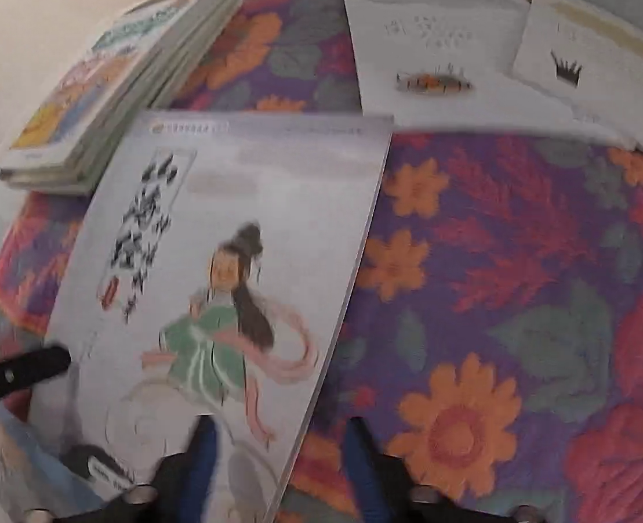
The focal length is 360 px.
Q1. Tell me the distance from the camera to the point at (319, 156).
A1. 17.4 centimeters

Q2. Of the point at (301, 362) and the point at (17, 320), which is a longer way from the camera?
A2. the point at (17, 320)

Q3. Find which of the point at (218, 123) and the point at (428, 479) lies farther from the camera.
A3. the point at (218, 123)

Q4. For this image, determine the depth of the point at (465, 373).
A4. 12.3 centimeters

